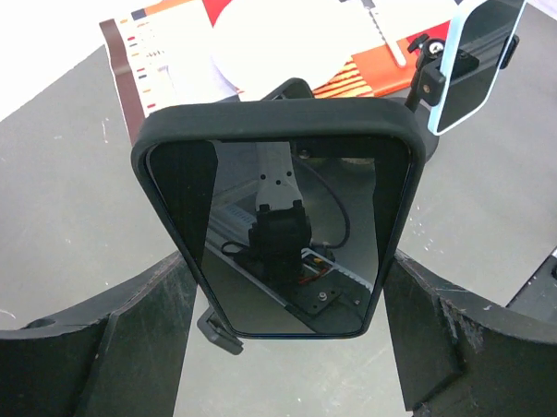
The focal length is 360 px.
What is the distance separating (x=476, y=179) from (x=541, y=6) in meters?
0.323

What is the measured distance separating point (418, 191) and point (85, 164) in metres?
0.479

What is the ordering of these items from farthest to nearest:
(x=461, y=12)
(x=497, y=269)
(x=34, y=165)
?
(x=34, y=165), (x=497, y=269), (x=461, y=12)

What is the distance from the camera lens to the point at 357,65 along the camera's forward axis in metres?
0.546

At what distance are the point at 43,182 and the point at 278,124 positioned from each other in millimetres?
566

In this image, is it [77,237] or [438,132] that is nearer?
[438,132]

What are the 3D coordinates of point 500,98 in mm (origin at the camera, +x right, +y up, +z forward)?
(324, 161, 515)

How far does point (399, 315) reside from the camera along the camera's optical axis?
0.120 meters

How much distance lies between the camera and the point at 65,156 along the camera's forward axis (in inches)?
21.33

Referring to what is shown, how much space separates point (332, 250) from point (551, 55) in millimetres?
617

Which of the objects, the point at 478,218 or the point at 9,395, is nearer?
the point at 9,395

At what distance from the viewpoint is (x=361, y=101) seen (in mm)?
83

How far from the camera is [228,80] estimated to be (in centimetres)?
55.8

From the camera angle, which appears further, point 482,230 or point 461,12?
point 482,230

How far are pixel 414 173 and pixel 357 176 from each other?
1.4 cm

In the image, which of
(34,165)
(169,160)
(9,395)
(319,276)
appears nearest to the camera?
(9,395)

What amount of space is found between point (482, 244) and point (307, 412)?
301mm

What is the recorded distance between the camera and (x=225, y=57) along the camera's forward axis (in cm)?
53.0

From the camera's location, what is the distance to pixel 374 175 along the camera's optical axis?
0.301 feet

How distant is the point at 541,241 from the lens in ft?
1.477

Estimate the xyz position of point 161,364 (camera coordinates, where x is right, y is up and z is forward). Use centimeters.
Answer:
(-3.4, -4.5, 10.4)

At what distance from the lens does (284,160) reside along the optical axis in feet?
0.295

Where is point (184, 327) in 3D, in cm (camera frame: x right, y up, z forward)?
(-3.3, -4.1, 12.6)
